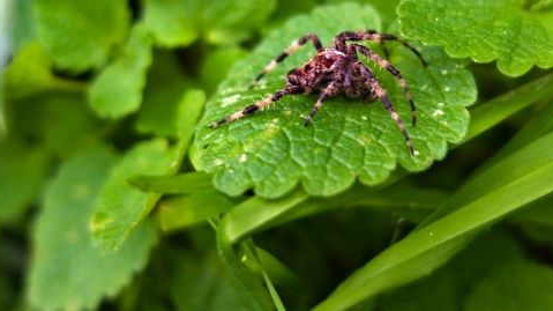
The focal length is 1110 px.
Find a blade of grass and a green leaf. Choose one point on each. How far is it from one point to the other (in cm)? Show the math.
Blade of grass: at (303, 205), depth ≈ 12.5 cm
Green leaf: at (335, 126), depth ≈ 12.6 cm
Gap in the image plane ≈ 0.9 cm
Depth gap = 12.6 - 12.5 = 0.1 cm
Distance = √(gap in the image plane² + depth gap²) = √(0.9² + 0.1²) = 0.9 cm
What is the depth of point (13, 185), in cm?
17.8
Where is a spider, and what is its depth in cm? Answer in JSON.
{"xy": [336, 76], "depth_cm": 13.0}
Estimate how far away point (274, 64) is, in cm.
13.6
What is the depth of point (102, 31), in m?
0.158
